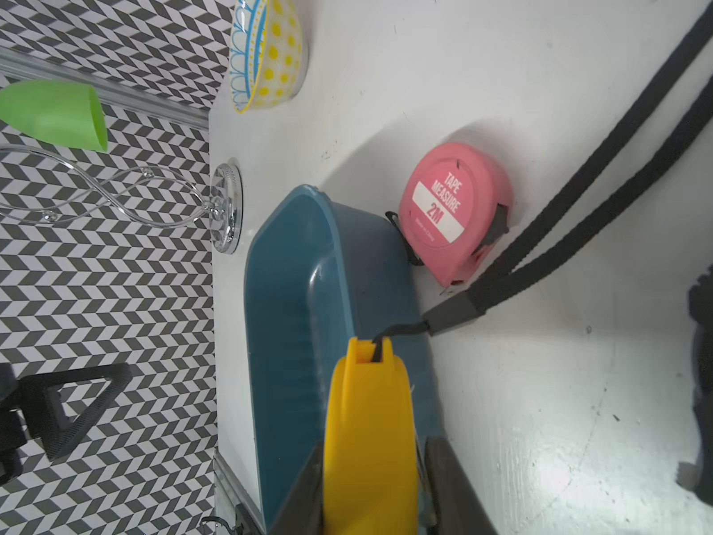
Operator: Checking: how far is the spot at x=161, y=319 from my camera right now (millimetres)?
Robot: 620 millimetres
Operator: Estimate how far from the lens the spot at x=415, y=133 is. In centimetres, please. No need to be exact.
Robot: 20 centimetres
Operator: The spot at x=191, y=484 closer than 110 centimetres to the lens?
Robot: yes
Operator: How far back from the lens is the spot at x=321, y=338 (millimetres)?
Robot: 272 millimetres
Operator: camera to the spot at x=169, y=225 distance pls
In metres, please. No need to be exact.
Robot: 0.64 metres
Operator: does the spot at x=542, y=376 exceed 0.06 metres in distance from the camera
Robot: yes
